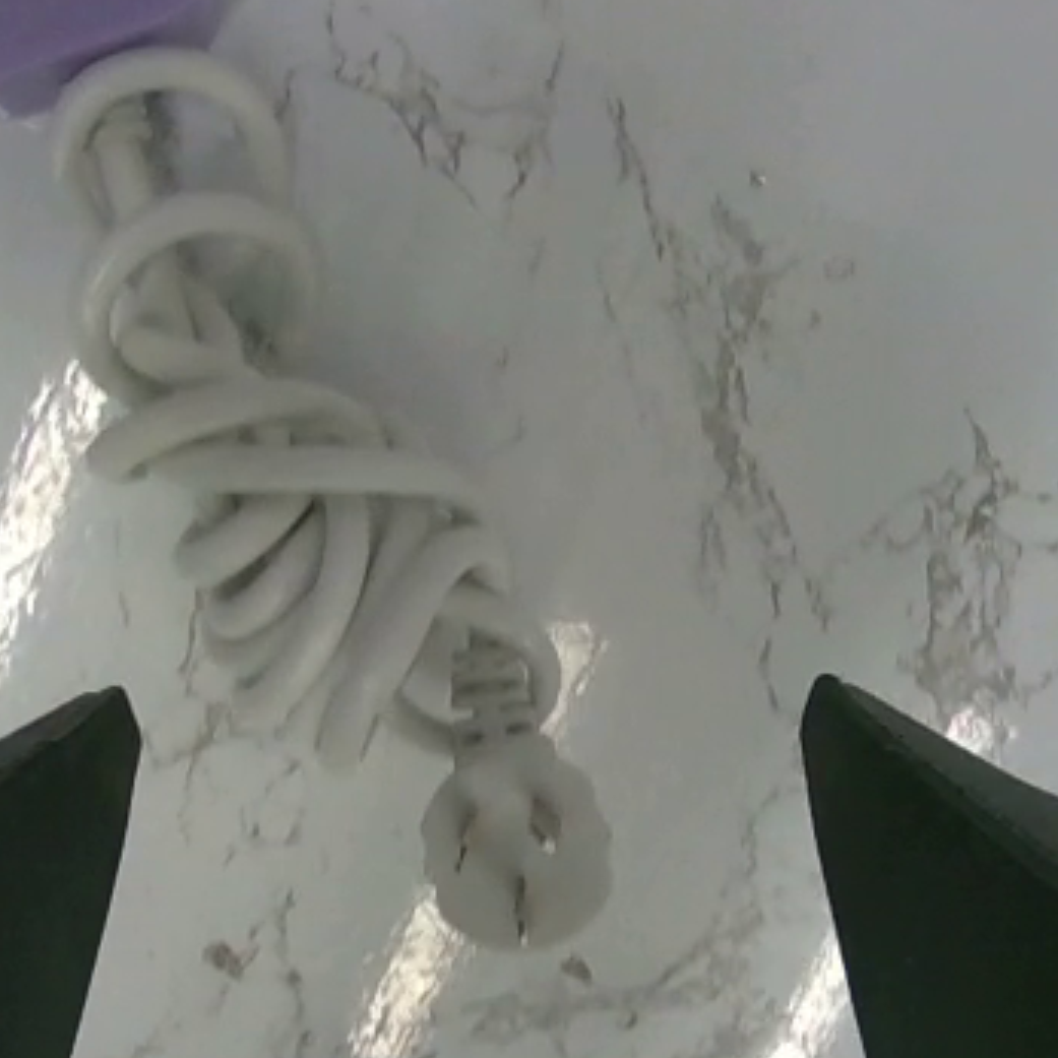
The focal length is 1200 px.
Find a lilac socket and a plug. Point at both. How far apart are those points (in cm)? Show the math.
Lilac socket: at (10, 35), depth ≈ 18.6 cm
Plug: at (510, 833), depth ≈ 20.2 cm
Difference in the image plane ≈ 15.1 cm
Depth difference = 20.2 − 18.6 = 1.6 cm
Straight-line distance = √(difference in the image plane² + depth difference²) = √(15.1² + 1.6²) = 15.2 cm
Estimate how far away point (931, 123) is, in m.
0.24
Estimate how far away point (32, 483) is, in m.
0.23
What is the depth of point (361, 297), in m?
0.23
